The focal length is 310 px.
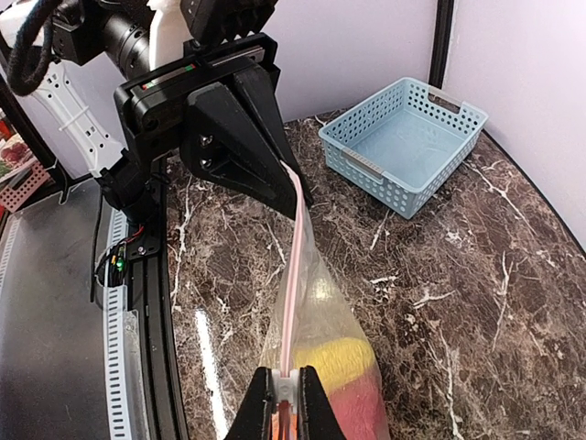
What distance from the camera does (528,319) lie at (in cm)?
35.1

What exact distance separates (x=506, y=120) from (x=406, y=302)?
47.6 centimetres

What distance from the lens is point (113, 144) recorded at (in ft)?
1.41

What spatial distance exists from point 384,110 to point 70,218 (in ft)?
2.40

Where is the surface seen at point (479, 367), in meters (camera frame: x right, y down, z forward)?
(0.260, 0.195, 0.332)

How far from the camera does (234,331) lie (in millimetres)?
416

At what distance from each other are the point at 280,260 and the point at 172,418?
0.28 meters

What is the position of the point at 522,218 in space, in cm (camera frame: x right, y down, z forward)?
(42.8, -0.4, 45.3)

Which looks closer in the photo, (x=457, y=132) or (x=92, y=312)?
(x=92, y=312)

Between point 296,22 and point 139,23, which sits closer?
point 139,23

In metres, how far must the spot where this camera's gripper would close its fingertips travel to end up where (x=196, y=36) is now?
0.14

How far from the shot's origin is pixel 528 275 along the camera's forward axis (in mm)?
390

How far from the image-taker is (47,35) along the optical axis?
0.539ft

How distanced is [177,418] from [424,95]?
738 mm

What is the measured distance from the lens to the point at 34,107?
0.51 m

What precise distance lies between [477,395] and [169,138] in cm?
44.1

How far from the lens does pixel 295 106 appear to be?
715 millimetres

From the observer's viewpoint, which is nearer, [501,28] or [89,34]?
[89,34]

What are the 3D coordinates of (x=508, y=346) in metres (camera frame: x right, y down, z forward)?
(0.314, 0.176, 0.337)

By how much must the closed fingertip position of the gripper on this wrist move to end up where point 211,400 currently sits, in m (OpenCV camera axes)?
(-0.096, 0.183, 0.265)

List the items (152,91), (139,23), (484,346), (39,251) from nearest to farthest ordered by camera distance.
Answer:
(152,91) → (139,23) → (484,346) → (39,251)

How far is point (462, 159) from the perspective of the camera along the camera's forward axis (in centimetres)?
53.4

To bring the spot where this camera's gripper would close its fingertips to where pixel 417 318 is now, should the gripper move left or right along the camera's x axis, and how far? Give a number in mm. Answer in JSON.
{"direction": "right", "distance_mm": 182}

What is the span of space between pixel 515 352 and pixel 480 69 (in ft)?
1.95

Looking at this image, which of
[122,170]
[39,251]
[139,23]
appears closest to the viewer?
[139,23]

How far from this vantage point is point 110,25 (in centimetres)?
17.0

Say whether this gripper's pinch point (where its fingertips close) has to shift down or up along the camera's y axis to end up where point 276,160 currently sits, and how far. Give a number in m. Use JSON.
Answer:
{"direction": "up", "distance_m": 0.081}
